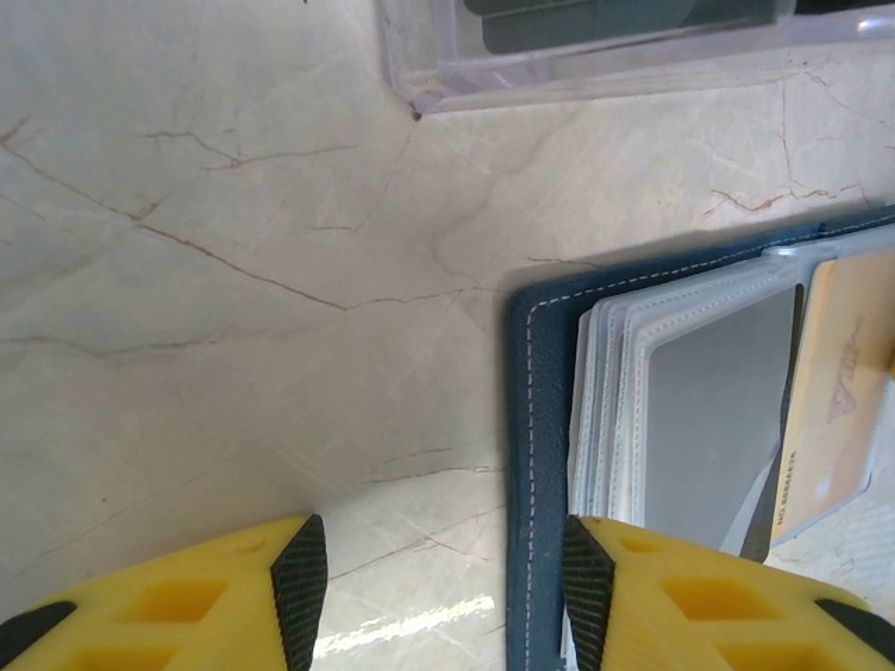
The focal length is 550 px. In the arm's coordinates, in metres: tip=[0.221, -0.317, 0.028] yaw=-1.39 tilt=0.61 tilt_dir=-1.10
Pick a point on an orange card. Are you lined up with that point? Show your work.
Orange card: at (846, 345)
Where the gripper would land if lowered vertically: (409, 511)
Offset right in the image ~ 0.135 m
Offset up in the image ~ 0.012 m
Image right, in the arm's axes = (cos(yaw), sin(yaw)) = (cos(-1.39), sin(-1.39)) = (0.180, -0.984)
Image up, in the arm's axes = (-sin(yaw), cos(yaw)) = (0.984, 0.180)
Move = offset right * image right + offset up * image up = 0.135 * (0.180, -0.984) + 0.012 * (0.984, 0.180) = (0.036, -0.131) m
Goal = tip + move = (0.221, -0.317) + (0.036, -0.131) = (0.257, -0.448) m
Length of the move = sqrt(0.036**2 + (-0.131)**2) = 0.136 m
Lined up (within 0.02 m)? 0.136 >= 0.02, so no
